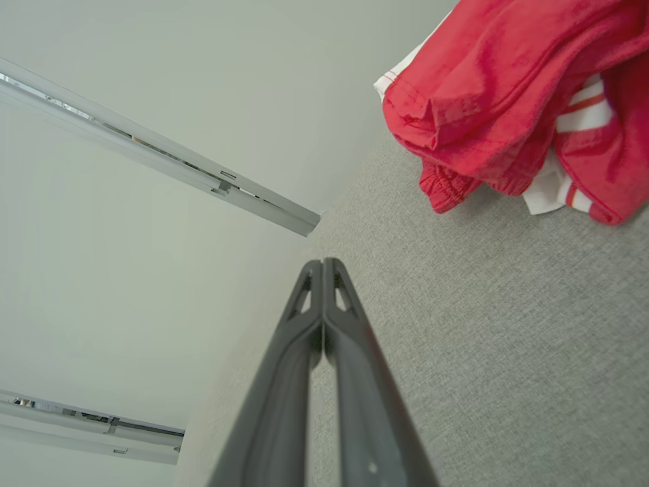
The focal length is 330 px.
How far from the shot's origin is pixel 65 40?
573mm

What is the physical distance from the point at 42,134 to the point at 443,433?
2.838 feet

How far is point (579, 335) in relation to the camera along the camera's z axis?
142 millimetres

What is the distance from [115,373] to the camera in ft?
3.466

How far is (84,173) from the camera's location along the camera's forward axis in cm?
70.7

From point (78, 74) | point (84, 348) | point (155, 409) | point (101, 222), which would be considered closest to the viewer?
point (78, 74)

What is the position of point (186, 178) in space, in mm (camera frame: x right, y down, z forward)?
(-313, -147, 744)

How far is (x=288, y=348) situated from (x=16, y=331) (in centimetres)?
124.9

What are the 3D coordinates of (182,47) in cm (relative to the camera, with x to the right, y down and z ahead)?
(-26.4, -36.7, 60.4)

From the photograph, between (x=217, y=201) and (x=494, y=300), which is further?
(x=217, y=201)

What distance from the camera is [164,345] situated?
101.9 centimetres

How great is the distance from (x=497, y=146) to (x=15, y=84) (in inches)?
33.48

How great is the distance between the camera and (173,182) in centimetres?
74.6

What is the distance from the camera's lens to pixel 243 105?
0.673 metres

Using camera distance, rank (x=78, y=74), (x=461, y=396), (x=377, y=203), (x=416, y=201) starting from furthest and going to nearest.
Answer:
(x=78, y=74) > (x=377, y=203) > (x=416, y=201) > (x=461, y=396)

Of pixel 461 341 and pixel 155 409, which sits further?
pixel 155 409

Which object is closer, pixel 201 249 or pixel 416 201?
pixel 416 201

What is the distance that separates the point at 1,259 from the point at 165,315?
42.6 cm

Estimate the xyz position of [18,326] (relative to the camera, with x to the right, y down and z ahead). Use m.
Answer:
(-0.886, 0.241, 0.909)

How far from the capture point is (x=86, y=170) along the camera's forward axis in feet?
2.309

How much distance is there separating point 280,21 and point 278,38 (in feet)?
0.091

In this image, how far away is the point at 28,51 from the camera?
1.881 feet

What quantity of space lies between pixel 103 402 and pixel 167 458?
12.76 inches
